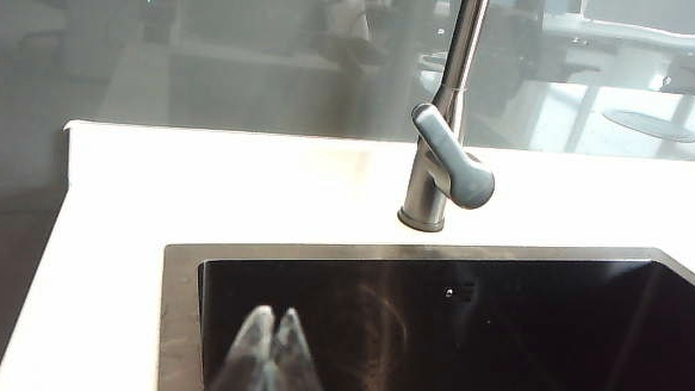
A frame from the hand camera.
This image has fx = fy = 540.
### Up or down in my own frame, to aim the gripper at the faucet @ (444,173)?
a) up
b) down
b)

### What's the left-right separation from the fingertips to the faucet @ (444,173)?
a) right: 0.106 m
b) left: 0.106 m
a)

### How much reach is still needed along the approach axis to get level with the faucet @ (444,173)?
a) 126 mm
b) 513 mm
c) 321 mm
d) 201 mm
c)

